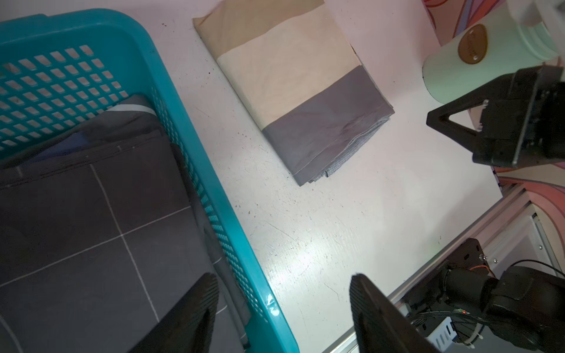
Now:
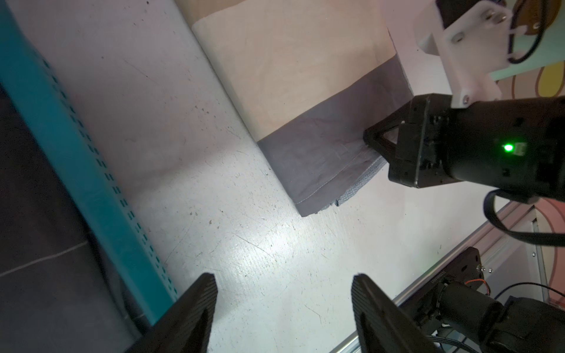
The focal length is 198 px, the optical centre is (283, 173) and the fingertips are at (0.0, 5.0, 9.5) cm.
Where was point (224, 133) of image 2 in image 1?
[251, 143]
